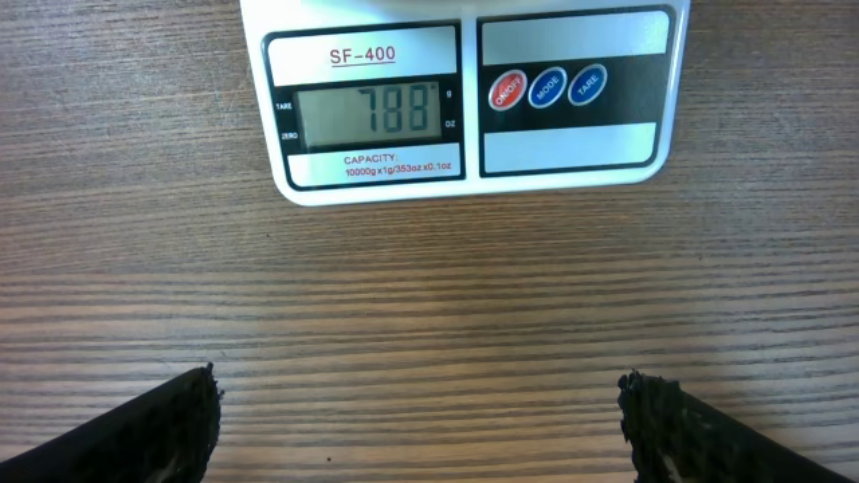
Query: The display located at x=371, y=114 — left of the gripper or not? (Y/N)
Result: Y.
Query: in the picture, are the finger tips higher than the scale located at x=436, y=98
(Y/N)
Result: N.
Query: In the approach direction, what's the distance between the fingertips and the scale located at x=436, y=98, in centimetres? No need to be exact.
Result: 9
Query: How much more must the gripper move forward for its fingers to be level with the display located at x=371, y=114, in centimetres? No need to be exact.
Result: 9
